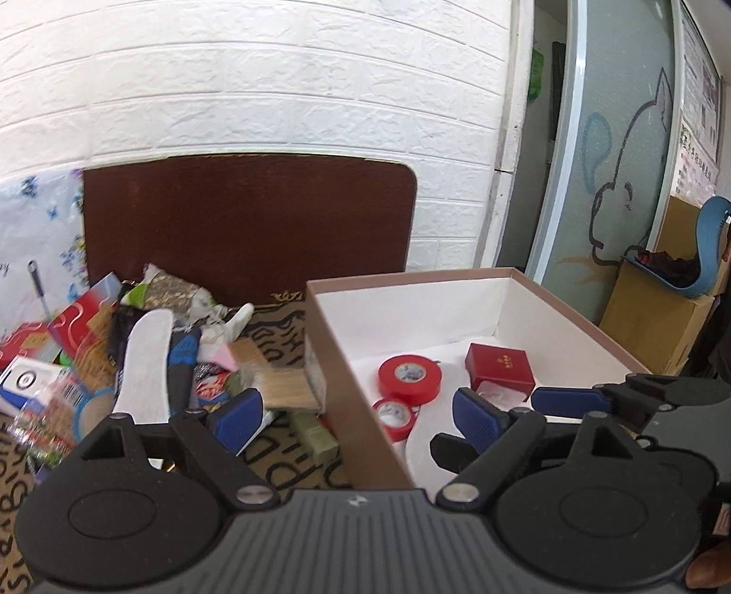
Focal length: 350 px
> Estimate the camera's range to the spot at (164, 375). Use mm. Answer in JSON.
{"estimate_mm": 286}
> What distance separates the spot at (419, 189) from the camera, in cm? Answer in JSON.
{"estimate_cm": 59.1}
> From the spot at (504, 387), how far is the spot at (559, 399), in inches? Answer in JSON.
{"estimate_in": 8.0}
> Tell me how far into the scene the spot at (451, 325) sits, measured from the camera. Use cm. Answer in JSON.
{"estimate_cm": 48.0}
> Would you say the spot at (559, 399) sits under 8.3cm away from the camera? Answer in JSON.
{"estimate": false}
